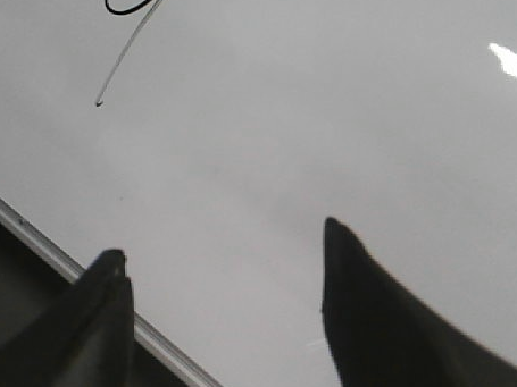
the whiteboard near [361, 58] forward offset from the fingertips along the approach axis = 24.2 centimetres
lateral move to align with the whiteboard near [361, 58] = right: 8.2 centimetres
